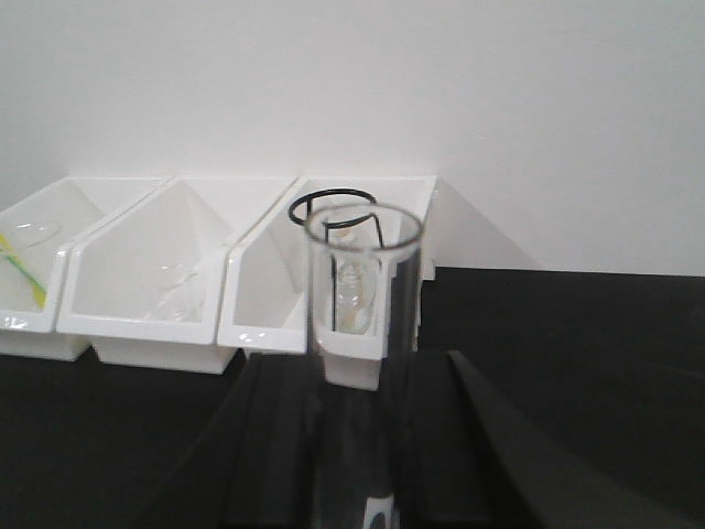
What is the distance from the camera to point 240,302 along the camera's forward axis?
18.37 inches

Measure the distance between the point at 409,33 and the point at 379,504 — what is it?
507 millimetres

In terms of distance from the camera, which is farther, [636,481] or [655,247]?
[655,247]

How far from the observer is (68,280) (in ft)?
1.647

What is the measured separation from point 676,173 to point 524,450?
547 millimetres

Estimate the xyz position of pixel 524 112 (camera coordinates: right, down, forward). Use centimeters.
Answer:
(17.0, -13.2, 54.1)

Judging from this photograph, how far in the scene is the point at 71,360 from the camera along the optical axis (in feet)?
1.782

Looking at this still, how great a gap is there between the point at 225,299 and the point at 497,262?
316mm

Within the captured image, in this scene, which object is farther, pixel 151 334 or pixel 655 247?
pixel 655 247

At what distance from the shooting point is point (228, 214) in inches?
26.05

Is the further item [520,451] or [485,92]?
[485,92]

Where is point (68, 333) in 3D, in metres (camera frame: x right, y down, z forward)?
(-0.250, 0.076, 0.489)

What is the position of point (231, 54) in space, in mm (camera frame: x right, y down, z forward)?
(-127, -205, 585)

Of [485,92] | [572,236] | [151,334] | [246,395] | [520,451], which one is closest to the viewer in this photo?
[520,451]

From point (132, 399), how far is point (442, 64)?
42.4 centimetres

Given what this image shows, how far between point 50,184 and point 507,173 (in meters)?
0.578

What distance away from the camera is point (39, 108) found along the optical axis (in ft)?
2.216

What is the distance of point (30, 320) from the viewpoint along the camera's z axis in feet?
1.649

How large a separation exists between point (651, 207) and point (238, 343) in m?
0.423

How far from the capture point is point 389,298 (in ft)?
0.307

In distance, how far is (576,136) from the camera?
539 mm

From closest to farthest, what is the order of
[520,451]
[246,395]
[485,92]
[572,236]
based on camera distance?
[520,451], [246,395], [485,92], [572,236]

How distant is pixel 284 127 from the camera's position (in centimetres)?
60.9
